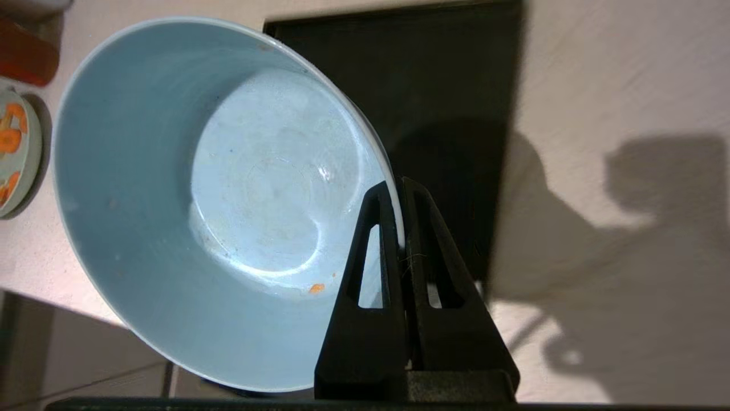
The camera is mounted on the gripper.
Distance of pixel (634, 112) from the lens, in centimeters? 26 cm
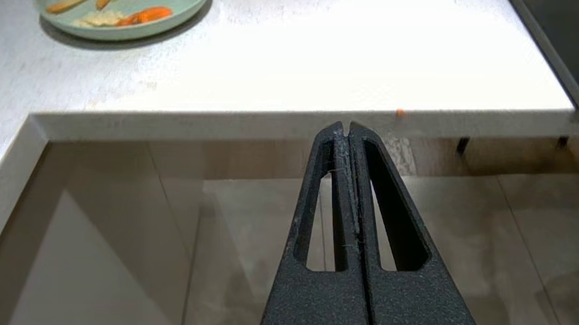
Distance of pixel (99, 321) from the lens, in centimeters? 60 cm
